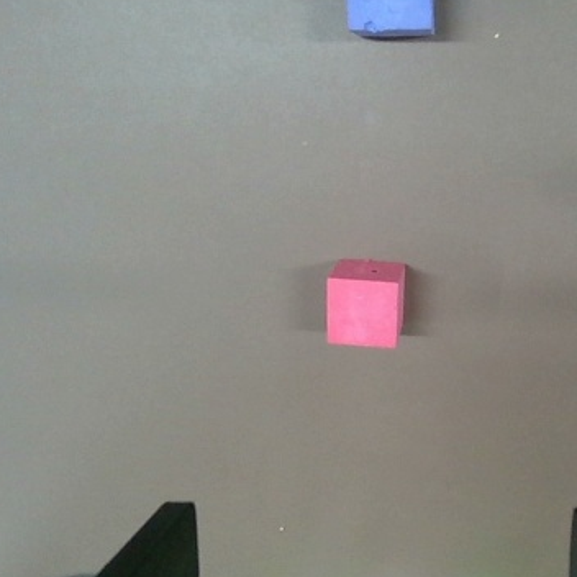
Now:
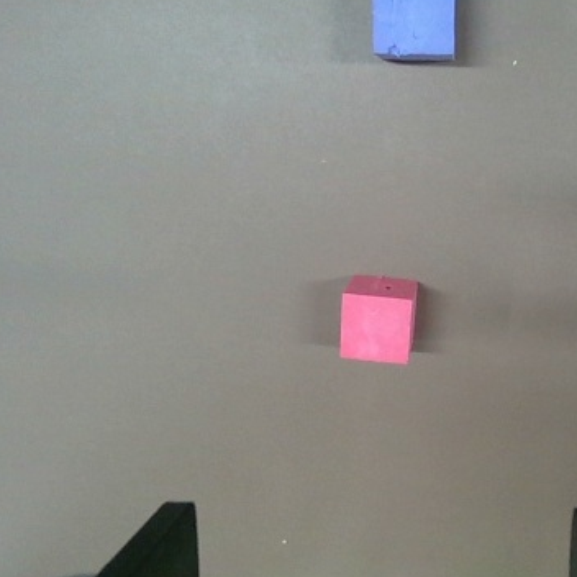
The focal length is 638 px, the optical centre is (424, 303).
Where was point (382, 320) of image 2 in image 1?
[369, 304]
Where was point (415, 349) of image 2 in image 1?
[403, 333]
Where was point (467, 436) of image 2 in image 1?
[461, 420]
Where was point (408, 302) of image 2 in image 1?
[395, 285]
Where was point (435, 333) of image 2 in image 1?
[423, 316]
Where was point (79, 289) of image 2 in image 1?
[64, 281]
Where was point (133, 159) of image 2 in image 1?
[112, 148]
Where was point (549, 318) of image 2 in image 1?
[540, 298]
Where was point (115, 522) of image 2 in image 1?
[112, 513]
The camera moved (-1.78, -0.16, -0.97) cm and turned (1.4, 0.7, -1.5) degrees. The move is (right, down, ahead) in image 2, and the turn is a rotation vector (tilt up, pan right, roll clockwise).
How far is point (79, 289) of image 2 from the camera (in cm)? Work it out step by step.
Same point in image 1: (64, 281)
Lens distortion: small
Without the rotation = (64, 281) rotated by (-1.4, -0.7, 1.5) degrees = (54, 287)
Disparity in x = 54 - 79 = -25 px
Pixels from centre = 54 - 424 = -370 px
Depth = (focal length · move right - pixels from centre · move ahead) / disparity = (638 · (-1.78) - (-370) · (-0.97)) / (-25) = (-1135.64 - 358.9) / (-25) = -1494.54 / (-25) = 59.8 cm
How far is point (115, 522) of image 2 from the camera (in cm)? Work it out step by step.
Same point in image 1: (112, 513)
Lens distortion: small
Without the rotation = (112, 513) rotated by (-1.4, -0.7, 1.5) degrees = (94, 523)
Disparity in x = 94 - 115 = -21 px
Pixels from centre = 94 - 424 = -330 px
Depth = (focal length · move right - pixels from centre · move ahead) / disparity = (638 · (-1.78) - (-330) · (-0.97)) / (-21) = (-1135.64 - 320.1) / (-21) = -1455.74 / (-21) = 69.3 cm
